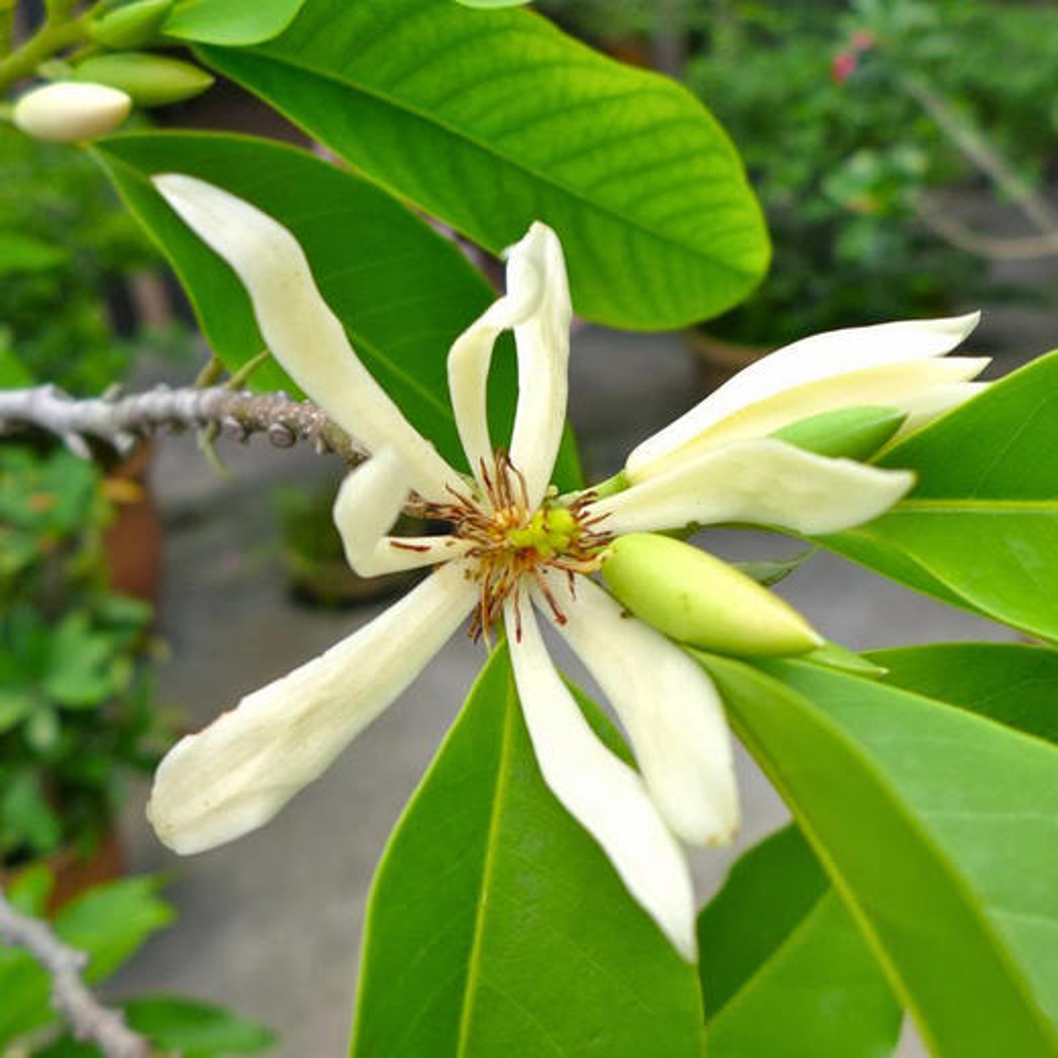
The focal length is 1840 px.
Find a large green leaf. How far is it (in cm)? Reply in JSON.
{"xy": [344, 259], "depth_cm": 26.9}
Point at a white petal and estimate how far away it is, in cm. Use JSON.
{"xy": [601, 788], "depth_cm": 20.9}
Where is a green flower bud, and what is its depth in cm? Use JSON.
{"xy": [702, 599], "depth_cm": 20.2}
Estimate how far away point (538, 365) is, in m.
0.23
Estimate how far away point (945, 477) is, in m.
0.22
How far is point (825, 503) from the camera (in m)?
0.20
